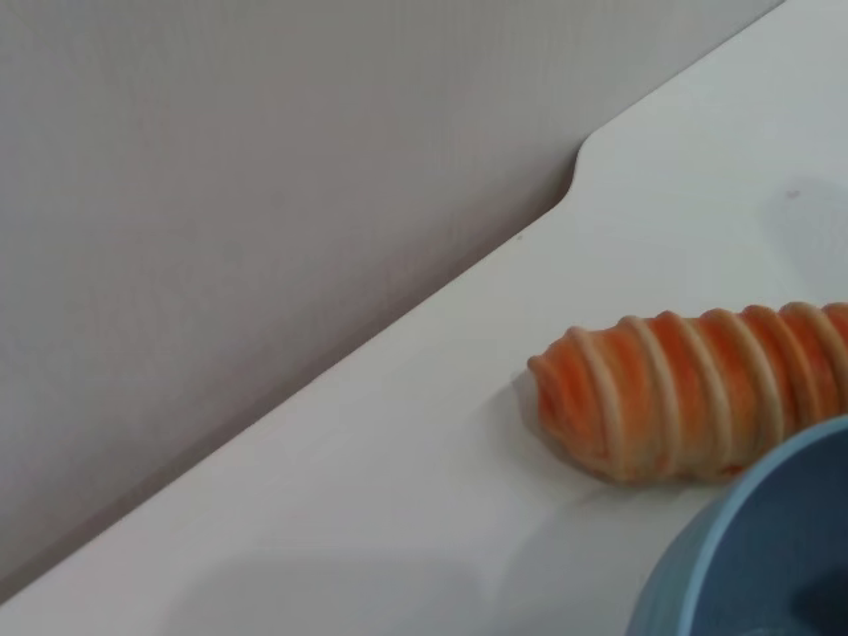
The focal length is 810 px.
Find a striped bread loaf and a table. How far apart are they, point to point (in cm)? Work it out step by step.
Striped bread loaf: pixel (689, 392), depth ≈ 28.0 cm
Table: pixel (331, 504), depth ≈ 29.6 cm
Gap across the image ≈ 13.2 cm
Depth gap = 29.6 - 28.0 = 1.6 cm
Straight-line distance = √(gap across the image² + depth gap²) = √(13.2² + 1.6²) = 13.3 cm
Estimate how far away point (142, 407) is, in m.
0.307
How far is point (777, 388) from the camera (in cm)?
27.9
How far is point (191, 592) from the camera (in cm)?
27.6
